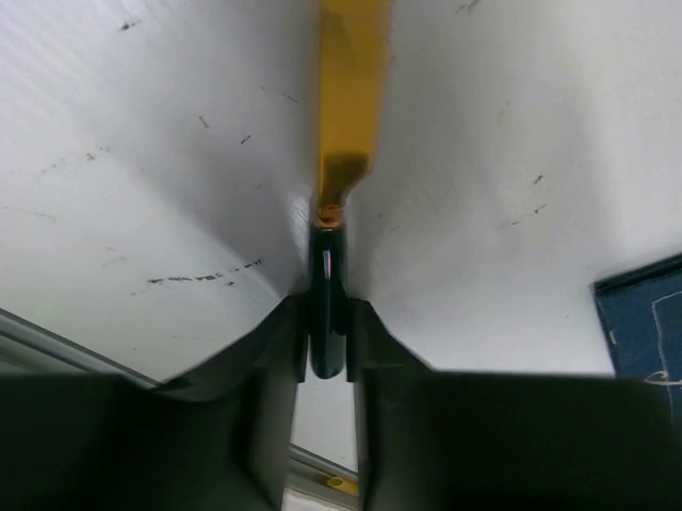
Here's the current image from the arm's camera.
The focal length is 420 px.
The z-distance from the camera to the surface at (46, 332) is 16 cm.
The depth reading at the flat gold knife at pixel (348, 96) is 9 cm.
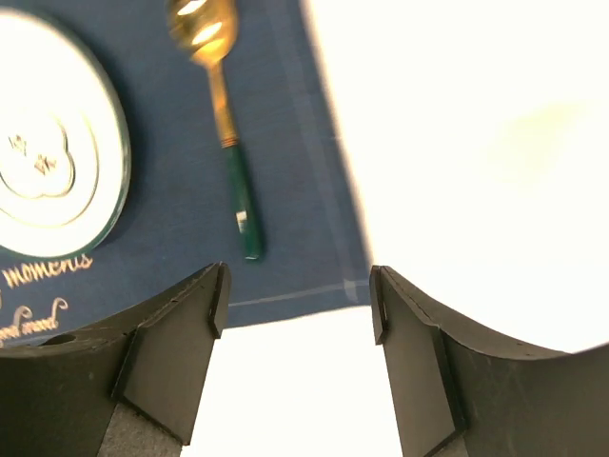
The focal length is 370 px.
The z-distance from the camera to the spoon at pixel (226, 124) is 25 cm.
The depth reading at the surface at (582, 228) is 23 cm.
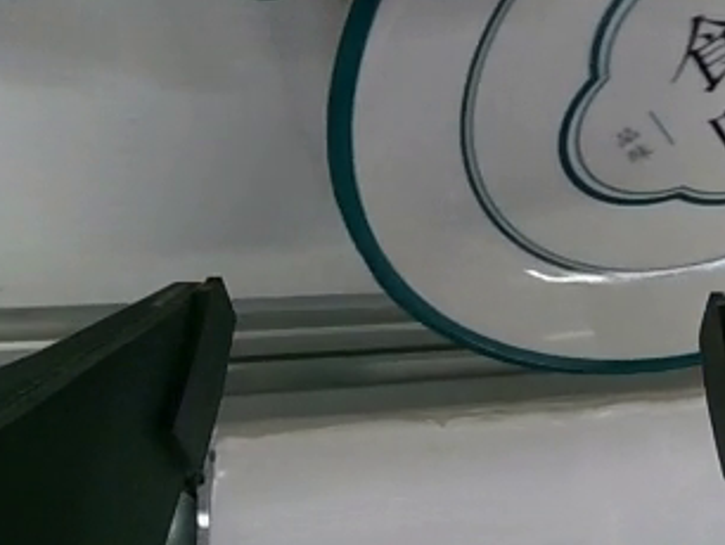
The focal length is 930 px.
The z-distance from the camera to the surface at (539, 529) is 33 cm.
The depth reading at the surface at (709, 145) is 20 cm.
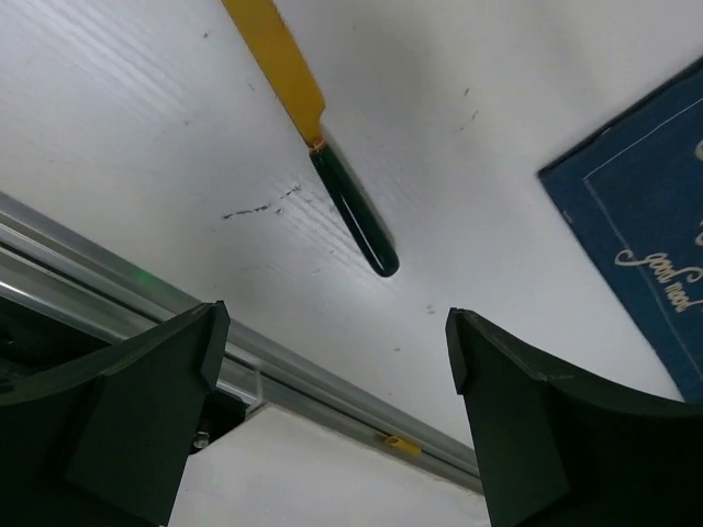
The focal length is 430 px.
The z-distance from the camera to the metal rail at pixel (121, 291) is 23 cm.
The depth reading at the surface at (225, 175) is 19 cm.
